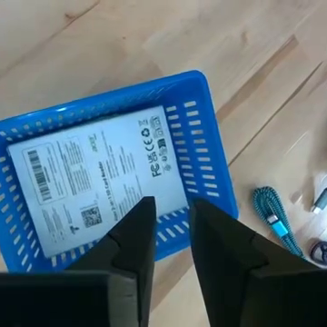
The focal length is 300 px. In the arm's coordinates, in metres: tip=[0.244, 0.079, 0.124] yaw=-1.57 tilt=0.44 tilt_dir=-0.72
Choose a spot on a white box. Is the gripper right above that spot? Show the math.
White box: pixel (102, 183)
Where the gripper would land: (116, 178)
Offset right in the picture ~ -0.011 m
Offset up in the picture ~ -0.004 m
Picture right, in the arm's axes = (cos(yaw), sin(yaw)) = (cos(-1.57), sin(-1.57)) = (0.001, -1.000)
Picture up, in the arm's axes = (-sin(yaw), cos(yaw)) = (1.000, 0.001)
Move = offset right * picture right + offset up * picture up = -0.011 * (0.001, -1.000) + (-0.004) * (1.000, 0.001) = (-0.004, 0.011) m
New position = tip + move = (0.244, 0.079) + (-0.004, 0.011) = (0.240, 0.090) m
Distance to move = sqrt((-0.004)**2 + 0.011**2) = 0.012 m
Lined up (within 0.02 m)? 0.012 < 0.02, so yes
